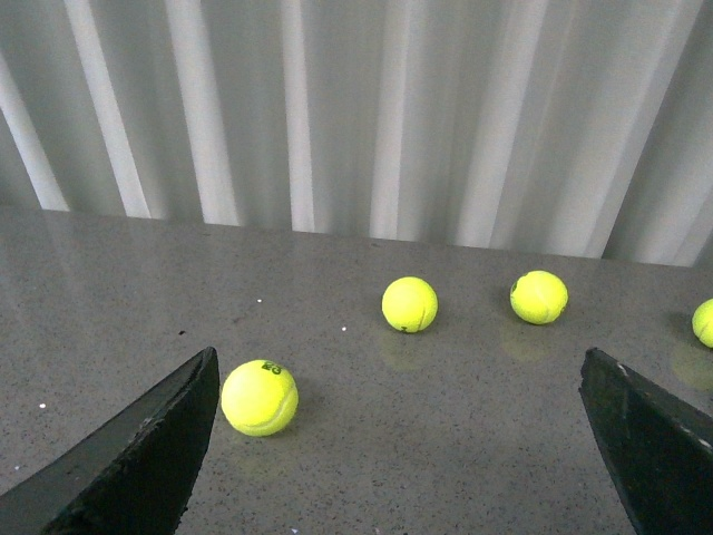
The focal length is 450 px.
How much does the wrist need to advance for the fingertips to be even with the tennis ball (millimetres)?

199mm

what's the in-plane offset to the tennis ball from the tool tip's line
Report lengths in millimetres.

left: 92mm, down: 212mm

